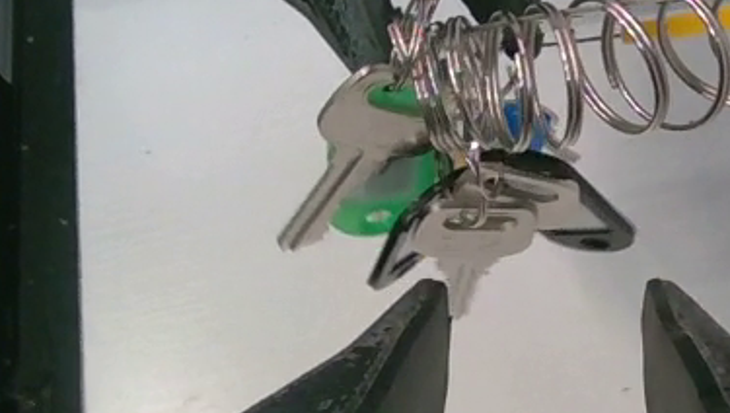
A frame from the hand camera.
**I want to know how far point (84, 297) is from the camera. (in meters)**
0.371 m.

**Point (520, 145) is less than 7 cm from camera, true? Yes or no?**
No

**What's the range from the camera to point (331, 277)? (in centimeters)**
Close to 35.0 cm.

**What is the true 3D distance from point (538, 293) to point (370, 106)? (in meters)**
They're about 0.193 m apart.

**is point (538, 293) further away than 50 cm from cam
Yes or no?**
No

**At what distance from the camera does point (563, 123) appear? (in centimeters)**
It's about 12.6 cm away.

